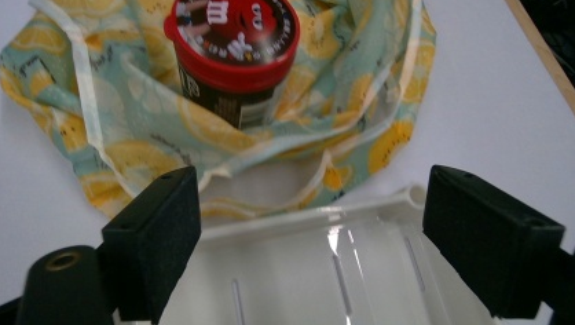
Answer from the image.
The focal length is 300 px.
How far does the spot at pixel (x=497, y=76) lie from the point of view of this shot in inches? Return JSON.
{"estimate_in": 11.6}
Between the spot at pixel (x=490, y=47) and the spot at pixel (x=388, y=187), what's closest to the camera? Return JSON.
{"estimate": "spot at pixel (x=388, y=187)"}
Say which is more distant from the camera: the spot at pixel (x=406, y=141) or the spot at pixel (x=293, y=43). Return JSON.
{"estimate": "spot at pixel (x=406, y=141)"}
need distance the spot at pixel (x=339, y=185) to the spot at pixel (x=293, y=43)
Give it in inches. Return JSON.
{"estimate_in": 3.7}
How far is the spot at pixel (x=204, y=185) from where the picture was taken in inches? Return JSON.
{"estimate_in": 6.3}
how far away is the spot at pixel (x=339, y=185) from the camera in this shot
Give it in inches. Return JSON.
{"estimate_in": 7.8}
